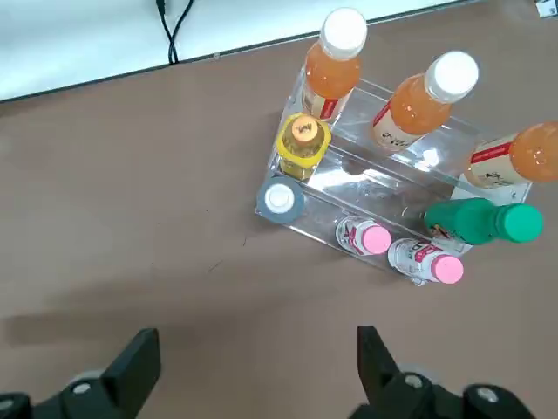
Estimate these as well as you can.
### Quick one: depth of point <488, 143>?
~17.1 inches

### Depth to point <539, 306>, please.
~25.7 inches

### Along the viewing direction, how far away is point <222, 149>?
~26.8 inches

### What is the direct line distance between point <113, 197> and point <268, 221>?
~12.6 inches

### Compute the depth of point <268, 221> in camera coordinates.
~26.6 inches

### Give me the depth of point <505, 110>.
~25.9 inches

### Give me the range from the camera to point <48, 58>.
~27.5 inches

